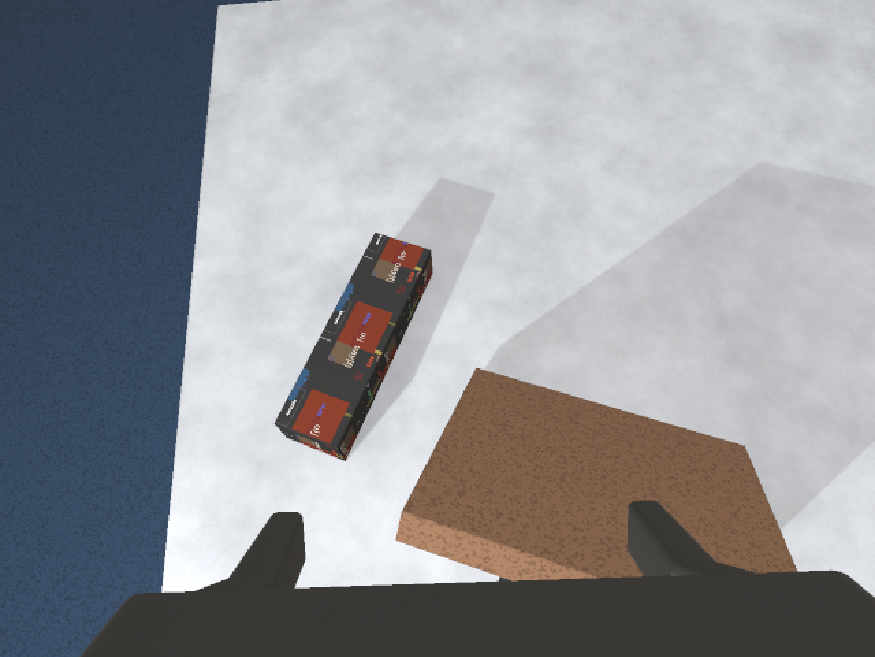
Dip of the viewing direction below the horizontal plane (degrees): 64
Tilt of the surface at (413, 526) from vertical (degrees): 44
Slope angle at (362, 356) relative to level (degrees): 0
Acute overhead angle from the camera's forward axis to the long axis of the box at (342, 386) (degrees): 26
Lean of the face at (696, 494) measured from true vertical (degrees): 46
